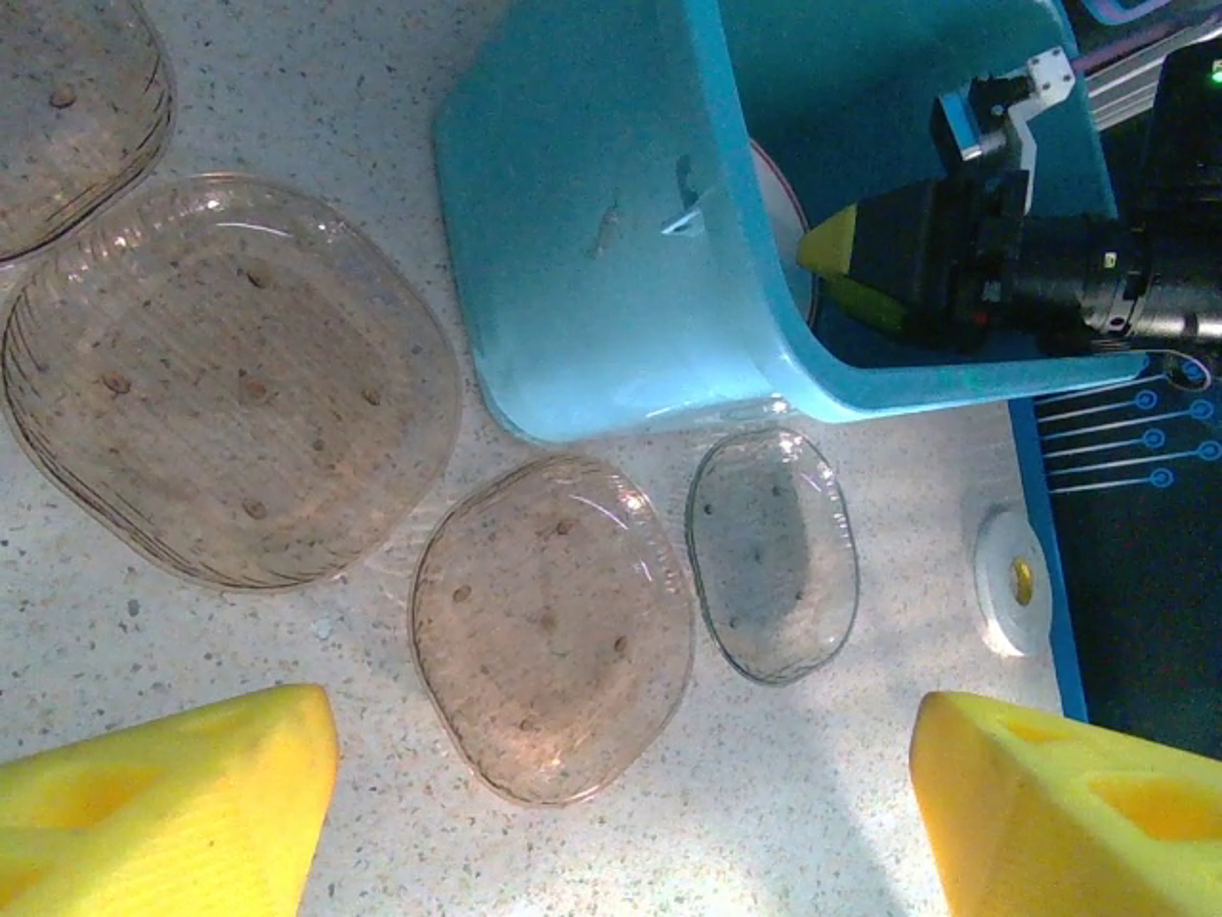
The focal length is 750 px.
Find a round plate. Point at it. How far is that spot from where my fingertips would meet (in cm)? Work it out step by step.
Where the fingertips would meet: pixel (621, 730), depth ≈ 9.3 cm
Round plate: pixel (231, 377), depth ≈ 27.9 cm
Forward = object depth - fingertip depth = 27.9 - 9.3 = 18.6 cm
Right of the fingertips ≈ -14.4 cm
Down from the fingertips ≈ -6.5 cm
Total distance = √(forward² + right² + down²) = √(18.6² + (-14.4)² + (-6.5)²) = 24.4 cm
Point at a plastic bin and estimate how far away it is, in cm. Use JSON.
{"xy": [596, 115], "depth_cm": 24.6}
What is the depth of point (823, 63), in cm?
41.7
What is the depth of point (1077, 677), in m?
0.721
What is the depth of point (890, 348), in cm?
43.0
